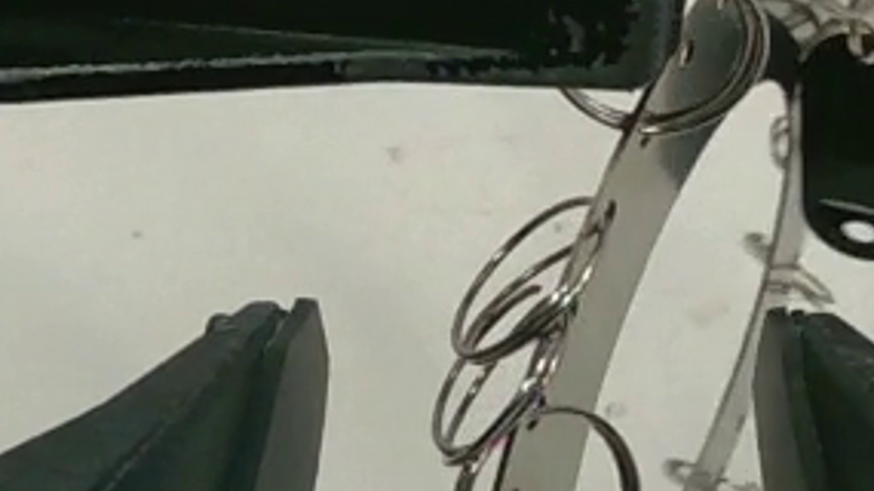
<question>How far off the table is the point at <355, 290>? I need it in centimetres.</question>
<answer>It's 0.0 cm up.</answer>
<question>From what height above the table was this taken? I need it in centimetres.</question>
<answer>The camera is at 37.7 cm.</answer>
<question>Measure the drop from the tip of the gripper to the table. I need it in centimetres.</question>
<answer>The drop is 25.1 cm.</answer>
